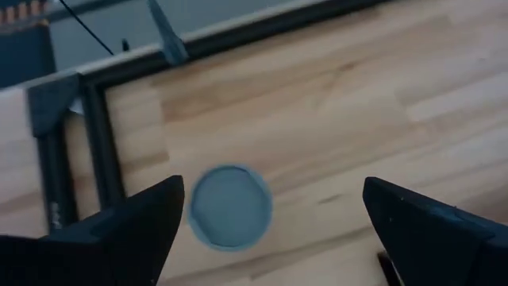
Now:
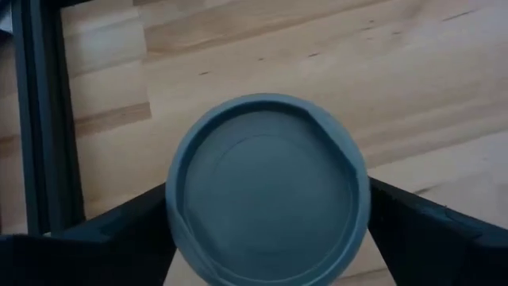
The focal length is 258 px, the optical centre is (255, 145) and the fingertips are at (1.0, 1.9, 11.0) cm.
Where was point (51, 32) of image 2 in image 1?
[103, 110]
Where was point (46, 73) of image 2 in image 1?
[104, 137]
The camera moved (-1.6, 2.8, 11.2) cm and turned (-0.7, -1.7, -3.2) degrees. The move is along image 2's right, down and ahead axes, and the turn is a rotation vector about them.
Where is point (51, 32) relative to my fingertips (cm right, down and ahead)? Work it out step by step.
In image 1: (103, 110)
Lens distortion: small
With the camera's turn undone = (103, 110) rotated by (0.7, 1.7, 3.2) degrees = (115, 99)
Parallax in y = 99 - 32 = 67 px
Pixels from centre = 99 - 145 = -46 px
Depth = (focal length · move down - pixels from centre · move ahead) / parallax = (258 · 2.8 - (-46) · 11.2) / 67 = (722.4 - (-515.2)) / 67 = 1237.6 / 67 = 18.5 cm
Right of the camera ≈ -14.8 cm
Down from the camera ≈ -8.2 cm
Offset = (right, down, depth) - fingertips = (-14.8, -8.2, 18.5) - (1.0, 1.9, 11.0) = (-15.8, -10.1, 7.5) cm
If I closed now, would that point be between the fingertips? no
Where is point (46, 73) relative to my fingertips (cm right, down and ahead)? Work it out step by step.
In image 1: (104, 137)
Lens distortion: small
With the camera's turn undone = (104, 137) rotated by (0.7, 1.7, 3.2) degrees = (115, 126)
Parallax in x = 115 - 46 = 69 px
Pixels from centre = 115 - 255 = -140 px
Depth = (focal length · move right - pixels from centre · move ahead) / parallax = (258 · (-1.6) - (-140) · 11.2) / 69 = (-412.8 - (-1568)) / 69 = 1155.2 / 69 = 16.7 cm
Right of the camera ≈ -13.7 cm
Down from the camera ≈ -4.8 cm
Offset = (right, down, depth) - fingertips = (-13.7, -4.8, 16.7) - (1.0, 1.9, 11.0) = (-14.7, -6.7, 5.7) cm
If I closed now, would that point be between the fingertips? no
